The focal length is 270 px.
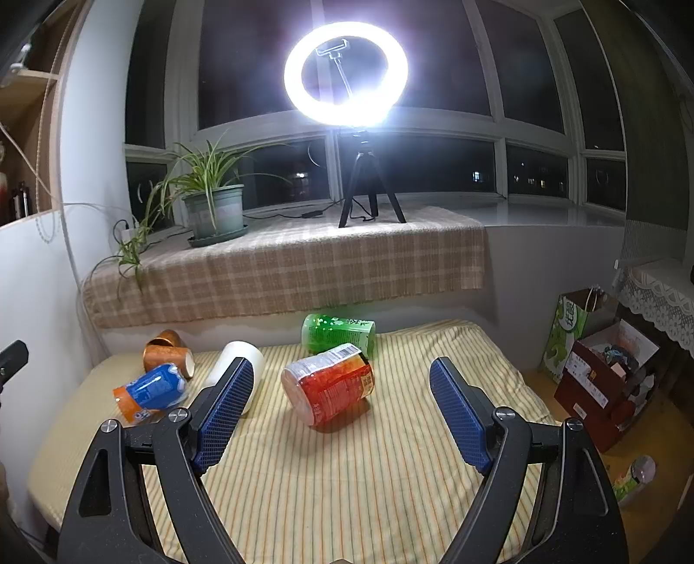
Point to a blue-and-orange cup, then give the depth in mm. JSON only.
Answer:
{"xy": [150, 393], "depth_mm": 294}

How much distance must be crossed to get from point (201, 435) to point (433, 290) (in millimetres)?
483

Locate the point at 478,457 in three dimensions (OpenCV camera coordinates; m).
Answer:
(0.042, 0.053, 0.062)

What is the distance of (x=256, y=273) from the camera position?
456 millimetres

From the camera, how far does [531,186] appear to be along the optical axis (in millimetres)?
1200

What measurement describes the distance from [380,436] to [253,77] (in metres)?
1.400

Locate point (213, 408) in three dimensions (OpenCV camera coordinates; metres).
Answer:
(-0.046, 0.043, 0.081)

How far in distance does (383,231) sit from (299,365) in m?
0.272

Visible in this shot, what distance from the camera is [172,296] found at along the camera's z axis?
0.457m

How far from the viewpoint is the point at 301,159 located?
1103 mm

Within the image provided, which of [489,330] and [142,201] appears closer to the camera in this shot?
[489,330]

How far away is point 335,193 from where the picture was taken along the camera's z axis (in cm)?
114.1

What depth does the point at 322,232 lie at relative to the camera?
476 mm

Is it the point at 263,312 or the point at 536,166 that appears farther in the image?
the point at 536,166

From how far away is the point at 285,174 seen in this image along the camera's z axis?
1130mm

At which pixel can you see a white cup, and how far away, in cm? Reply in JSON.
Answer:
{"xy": [241, 350], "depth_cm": 36.4}

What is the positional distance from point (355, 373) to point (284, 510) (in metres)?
0.183

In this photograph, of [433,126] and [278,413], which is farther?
[433,126]

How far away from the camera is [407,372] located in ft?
1.244

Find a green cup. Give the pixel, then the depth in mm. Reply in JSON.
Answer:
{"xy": [338, 334], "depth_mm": 423}

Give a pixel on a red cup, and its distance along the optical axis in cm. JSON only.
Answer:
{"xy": [332, 382], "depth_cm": 29.2}
